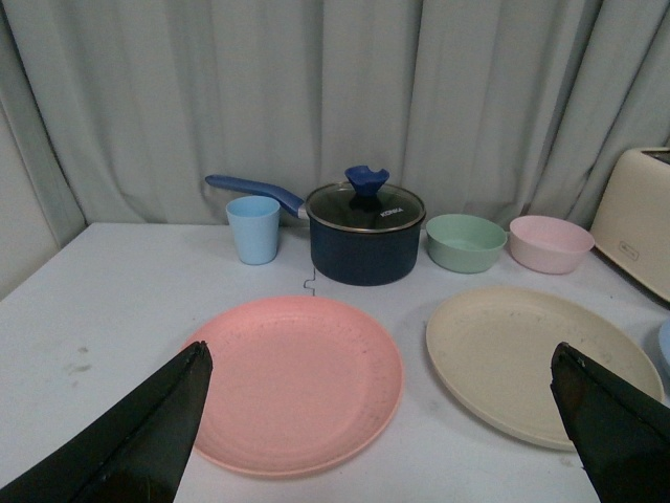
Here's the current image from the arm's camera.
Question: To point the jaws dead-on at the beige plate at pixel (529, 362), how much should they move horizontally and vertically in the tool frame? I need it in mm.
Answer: Right by 201 millimeters / down by 252 millimeters

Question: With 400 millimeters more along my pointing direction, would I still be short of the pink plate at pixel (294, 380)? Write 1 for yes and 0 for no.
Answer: 0

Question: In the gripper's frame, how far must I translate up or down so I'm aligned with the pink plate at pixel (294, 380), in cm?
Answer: Down by 25.0 centimeters

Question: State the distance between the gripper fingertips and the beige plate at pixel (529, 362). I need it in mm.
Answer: 411 millimeters

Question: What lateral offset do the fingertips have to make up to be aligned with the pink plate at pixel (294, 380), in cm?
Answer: Left by 4.9 centimeters

